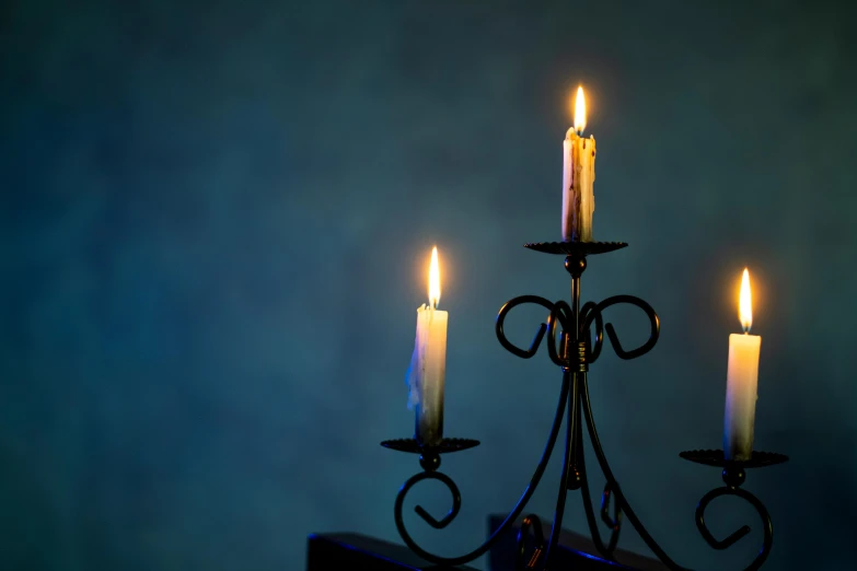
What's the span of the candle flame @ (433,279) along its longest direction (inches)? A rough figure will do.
2 inches
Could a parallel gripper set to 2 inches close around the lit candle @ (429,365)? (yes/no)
yes
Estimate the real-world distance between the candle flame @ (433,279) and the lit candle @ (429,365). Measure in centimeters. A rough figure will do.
7 centimeters
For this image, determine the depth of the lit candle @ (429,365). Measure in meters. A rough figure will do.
0.89 meters
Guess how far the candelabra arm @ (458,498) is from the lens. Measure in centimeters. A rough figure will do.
92 centimeters
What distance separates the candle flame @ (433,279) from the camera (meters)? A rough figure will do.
0.92 meters
